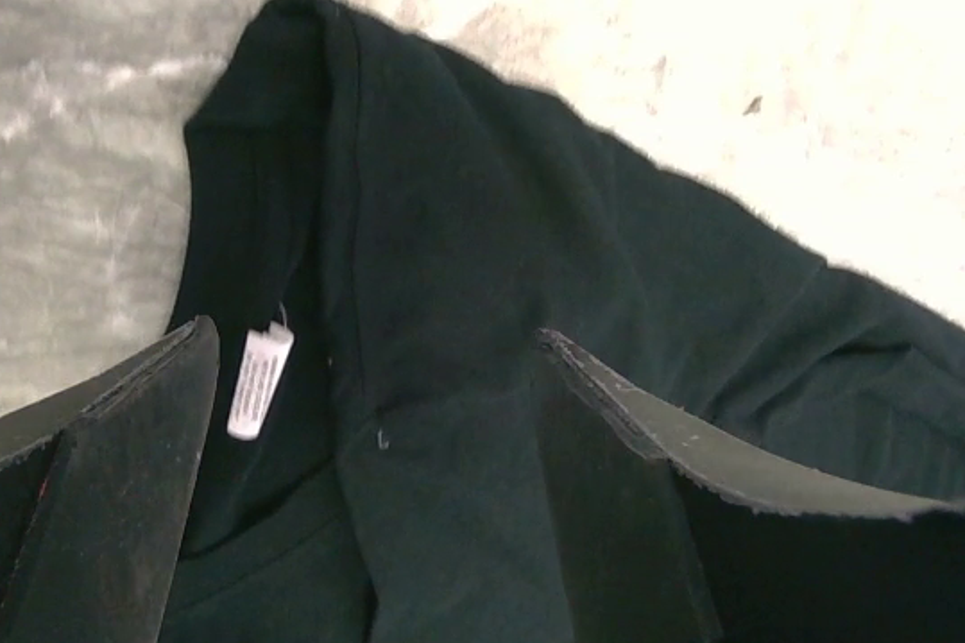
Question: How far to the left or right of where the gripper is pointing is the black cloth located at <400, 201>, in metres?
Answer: 0.005 meters right.

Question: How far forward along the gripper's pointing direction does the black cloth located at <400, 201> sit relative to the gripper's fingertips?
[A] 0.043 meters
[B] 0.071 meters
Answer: B

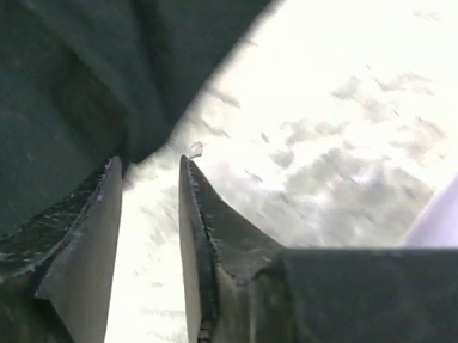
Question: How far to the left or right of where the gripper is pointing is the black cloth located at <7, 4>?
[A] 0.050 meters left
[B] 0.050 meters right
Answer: A

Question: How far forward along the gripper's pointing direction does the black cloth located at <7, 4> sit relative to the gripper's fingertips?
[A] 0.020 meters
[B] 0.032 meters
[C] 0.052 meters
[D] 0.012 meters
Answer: C

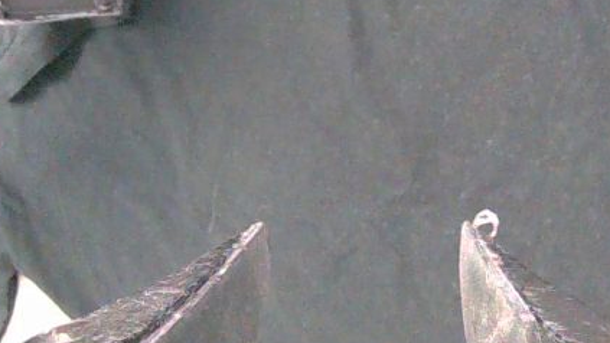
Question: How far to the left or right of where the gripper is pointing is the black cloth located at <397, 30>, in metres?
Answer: 0.012 meters right.

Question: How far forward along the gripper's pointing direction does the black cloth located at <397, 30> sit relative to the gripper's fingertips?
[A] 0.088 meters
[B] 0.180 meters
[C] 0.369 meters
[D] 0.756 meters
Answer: B

